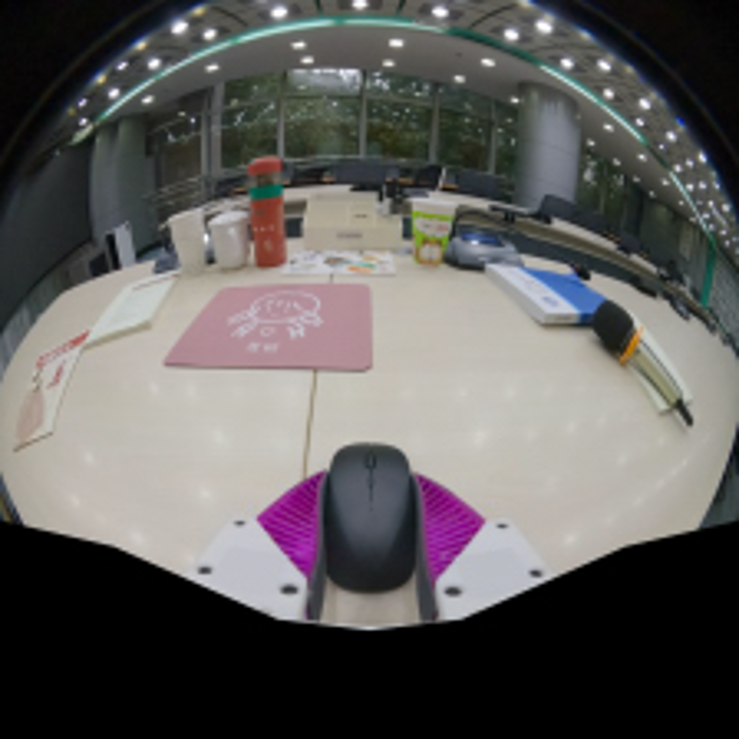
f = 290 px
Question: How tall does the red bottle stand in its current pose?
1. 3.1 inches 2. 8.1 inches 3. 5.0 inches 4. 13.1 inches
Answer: 2

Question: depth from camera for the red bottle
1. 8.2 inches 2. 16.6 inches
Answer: 2

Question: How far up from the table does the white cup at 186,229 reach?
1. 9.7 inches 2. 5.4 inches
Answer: 2

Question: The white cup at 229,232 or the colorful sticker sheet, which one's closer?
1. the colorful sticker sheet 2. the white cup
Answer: 2

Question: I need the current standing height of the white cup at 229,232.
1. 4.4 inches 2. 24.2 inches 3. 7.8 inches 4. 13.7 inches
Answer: 1

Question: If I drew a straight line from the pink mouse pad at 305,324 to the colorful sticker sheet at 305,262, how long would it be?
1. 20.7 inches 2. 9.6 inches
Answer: 2

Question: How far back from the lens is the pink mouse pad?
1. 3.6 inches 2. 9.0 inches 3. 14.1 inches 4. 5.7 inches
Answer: 3

